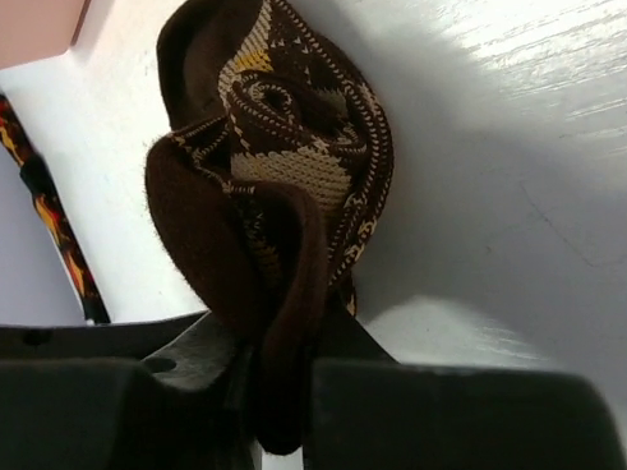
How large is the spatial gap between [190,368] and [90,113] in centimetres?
31.2

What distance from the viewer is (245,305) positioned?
103 mm

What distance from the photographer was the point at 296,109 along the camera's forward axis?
0.408 ft

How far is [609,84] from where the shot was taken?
0.087 metres

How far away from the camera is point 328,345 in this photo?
0.085 meters

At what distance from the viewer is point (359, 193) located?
124 mm

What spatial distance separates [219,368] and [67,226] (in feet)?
1.763

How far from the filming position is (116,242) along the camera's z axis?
0.406 m

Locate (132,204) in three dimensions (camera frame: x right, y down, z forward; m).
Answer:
(-0.123, -0.020, 0.337)

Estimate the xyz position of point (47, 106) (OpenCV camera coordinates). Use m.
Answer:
(-0.230, -0.111, 0.425)

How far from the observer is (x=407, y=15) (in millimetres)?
113

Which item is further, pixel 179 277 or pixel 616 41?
pixel 179 277

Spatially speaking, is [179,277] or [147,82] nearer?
[147,82]

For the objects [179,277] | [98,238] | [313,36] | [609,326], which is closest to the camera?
[609,326]

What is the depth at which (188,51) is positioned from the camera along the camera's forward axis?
0.160m

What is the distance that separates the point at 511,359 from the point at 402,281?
37mm

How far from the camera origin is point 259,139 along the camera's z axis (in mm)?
121

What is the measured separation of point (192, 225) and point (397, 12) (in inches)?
2.69

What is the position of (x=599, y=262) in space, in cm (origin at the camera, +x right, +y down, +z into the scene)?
(5.7, 0.5, 10.1)

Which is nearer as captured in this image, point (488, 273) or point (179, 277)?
point (488, 273)

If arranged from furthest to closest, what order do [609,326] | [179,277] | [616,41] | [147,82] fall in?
[179,277], [147,82], [609,326], [616,41]

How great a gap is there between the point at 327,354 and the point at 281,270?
0.033 metres

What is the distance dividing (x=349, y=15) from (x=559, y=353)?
0.316 ft
